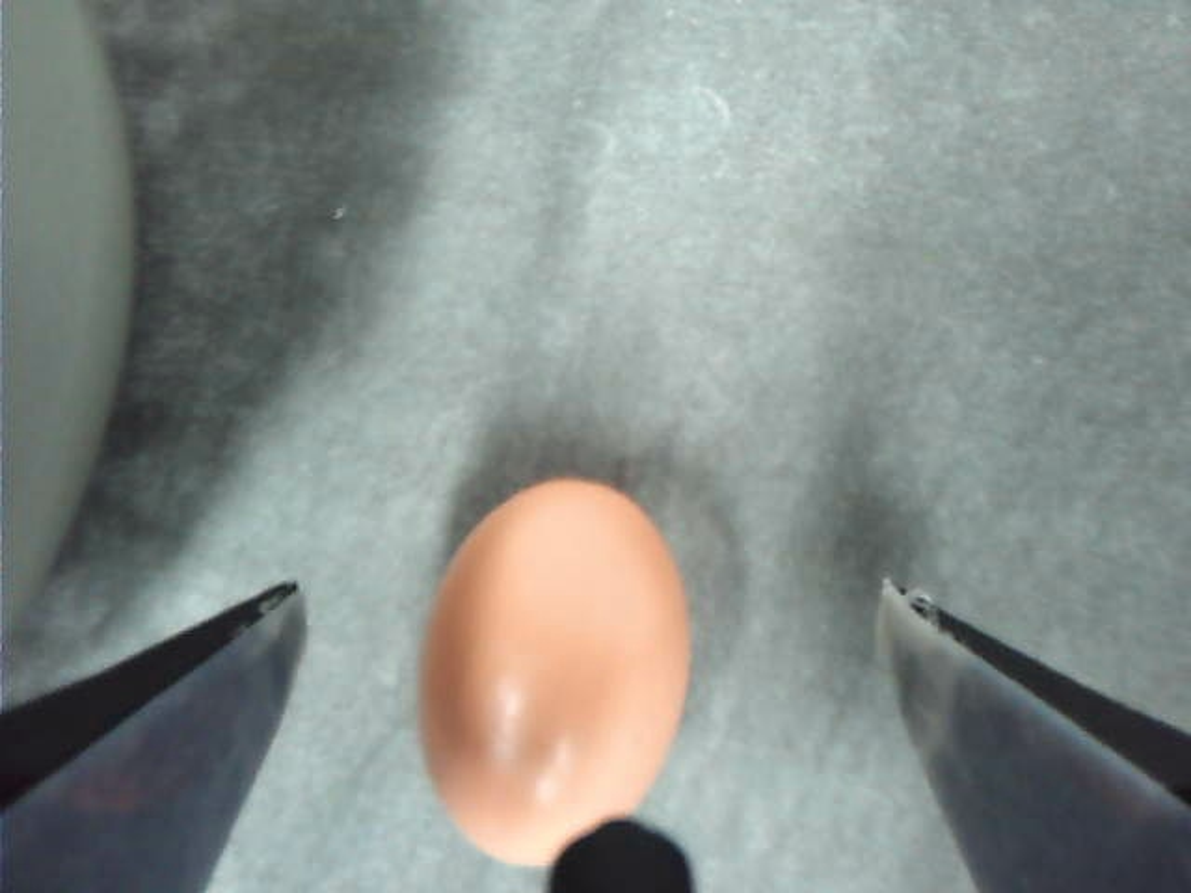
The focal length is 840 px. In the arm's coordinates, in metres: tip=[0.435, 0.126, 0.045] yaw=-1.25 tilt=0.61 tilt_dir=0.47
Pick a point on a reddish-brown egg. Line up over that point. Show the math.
Reddish-brown egg: at (557, 670)
Going straight down, the gripper lands at: (609, 605)
Offset right in the image ≈ -0.007 m
Offset up in the image ≈ -0.010 m
Image right, in the arm's axes = (cos(yaw), sin(yaw)) = (cos(-1.25), sin(-1.25)) = (0.315, -0.949)
Image up, in the arm's axes = (-sin(yaw), cos(yaw)) = (0.949, 0.315)
Move = offset right * image right + offset up * image up = -0.007 * (0.315, -0.949) + (-0.010) * (0.949, 0.315) = (-0.012, 0.003) m
New position = tip + move = (0.435, 0.126) + (-0.012, 0.003) = (0.423, 0.129) m
Distance to move = sqrt((-0.012)^2 + 0.003^2) = 0.012 m
Already lined up (within 0.02 m)? 0.012 < 0.02, so yes
